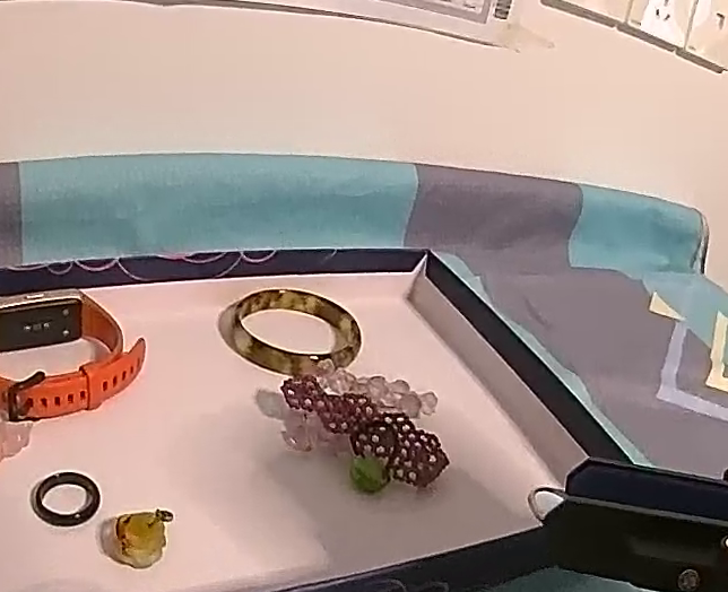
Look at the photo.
The surface at column 395, row 219 is at a depth of forty-eight centimetres.
The surface at column 217, row 490 sits twenty-three centimetres from the camera.
Relative to the camera, the surface at column 72, row 20 sits at a depth of thirty-three centimetres.
The camera's distance to the surface at column 713, row 141 comes out to sixty-four centimetres.
From the lens, the surface at column 44, row 114 is about thirty-four centimetres away.
From the lens, the surface at column 618, row 235 is about sixty centimetres away.
The surface at column 334, row 531 lies at roughly twenty-three centimetres from the camera.
distance from the surface at column 334, row 531 to the surface at column 217, row 490 is roughly four centimetres
